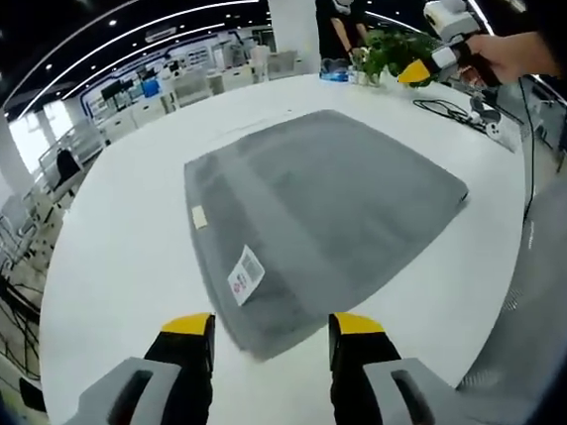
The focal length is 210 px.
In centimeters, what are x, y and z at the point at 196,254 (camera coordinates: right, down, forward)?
(-9.6, 4.6, 21.6)

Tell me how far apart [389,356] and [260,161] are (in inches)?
12.57

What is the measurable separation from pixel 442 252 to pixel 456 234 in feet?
0.139

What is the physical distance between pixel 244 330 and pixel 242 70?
113.56 inches

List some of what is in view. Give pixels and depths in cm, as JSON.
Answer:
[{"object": "label", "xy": [246, 274], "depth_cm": 17.0}, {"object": "towel", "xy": [322, 217], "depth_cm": 23.5}, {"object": "white table", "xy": [119, 257], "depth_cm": 22.2}]

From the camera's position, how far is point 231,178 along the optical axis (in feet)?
1.024

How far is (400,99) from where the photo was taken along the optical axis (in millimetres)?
604

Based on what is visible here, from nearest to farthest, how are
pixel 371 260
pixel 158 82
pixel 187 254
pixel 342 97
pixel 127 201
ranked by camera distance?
pixel 371 260, pixel 187 254, pixel 127 201, pixel 342 97, pixel 158 82

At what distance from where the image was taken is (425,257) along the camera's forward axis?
180 mm

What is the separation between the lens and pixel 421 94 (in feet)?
2.296

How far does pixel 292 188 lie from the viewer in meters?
0.277

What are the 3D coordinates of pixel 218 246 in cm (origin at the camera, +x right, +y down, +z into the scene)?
(-7.1, 3.7, 22.1)

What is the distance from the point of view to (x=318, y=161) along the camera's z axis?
318mm

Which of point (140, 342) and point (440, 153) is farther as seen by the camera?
point (440, 153)

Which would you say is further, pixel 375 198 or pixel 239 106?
pixel 239 106

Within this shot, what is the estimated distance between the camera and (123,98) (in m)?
3.661

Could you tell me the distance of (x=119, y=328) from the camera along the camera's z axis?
0.489 feet

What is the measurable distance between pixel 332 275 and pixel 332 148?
0.239 metres
